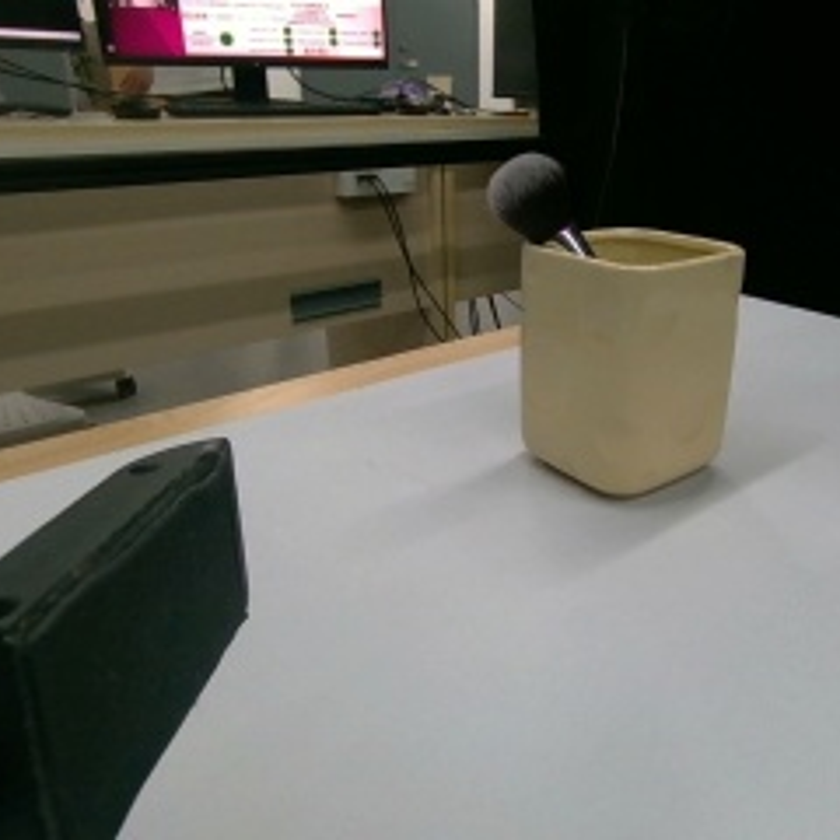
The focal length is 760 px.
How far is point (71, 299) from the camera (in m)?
1.285
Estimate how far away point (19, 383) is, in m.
1.275
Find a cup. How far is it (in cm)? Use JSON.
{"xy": [628, 309], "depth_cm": 31.0}
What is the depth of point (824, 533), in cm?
32.7
